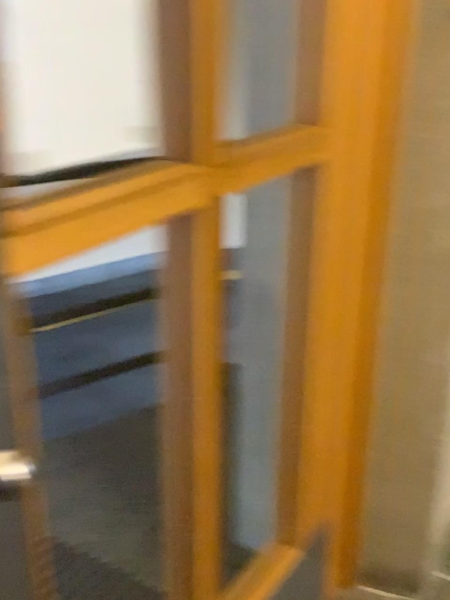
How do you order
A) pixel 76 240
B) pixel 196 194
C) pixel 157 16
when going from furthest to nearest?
pixel 196 194
pixel 157 16
pixel 76 240

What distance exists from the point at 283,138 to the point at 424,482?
99 centimetres

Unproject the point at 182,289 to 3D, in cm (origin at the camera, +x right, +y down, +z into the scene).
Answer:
(-6, -2, 105)

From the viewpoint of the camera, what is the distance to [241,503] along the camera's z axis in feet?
6.78

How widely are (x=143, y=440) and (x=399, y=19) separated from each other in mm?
1681

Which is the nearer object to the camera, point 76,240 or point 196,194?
point 76,240

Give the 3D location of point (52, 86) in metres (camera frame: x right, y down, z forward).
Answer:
(-0.18, -0.23, 0.79)

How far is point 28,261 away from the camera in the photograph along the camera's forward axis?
2.45ft

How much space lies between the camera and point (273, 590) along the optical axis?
5.07ft

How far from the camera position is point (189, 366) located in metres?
1.09

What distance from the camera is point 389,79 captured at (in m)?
1.46

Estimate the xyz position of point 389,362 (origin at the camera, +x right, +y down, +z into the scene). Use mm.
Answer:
(374, 144, 1683)

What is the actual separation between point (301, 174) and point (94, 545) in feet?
4.23

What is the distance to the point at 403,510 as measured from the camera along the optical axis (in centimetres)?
183

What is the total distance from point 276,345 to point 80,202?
3.25 ft

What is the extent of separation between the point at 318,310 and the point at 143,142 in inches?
24.3

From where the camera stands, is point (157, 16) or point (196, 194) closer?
point (157, 16)

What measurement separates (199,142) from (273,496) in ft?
3.82

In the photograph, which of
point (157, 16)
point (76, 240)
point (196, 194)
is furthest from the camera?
point (196, 194)

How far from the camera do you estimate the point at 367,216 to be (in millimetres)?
1555

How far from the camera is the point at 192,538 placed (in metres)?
1.22

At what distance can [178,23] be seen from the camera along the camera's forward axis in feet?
2.98
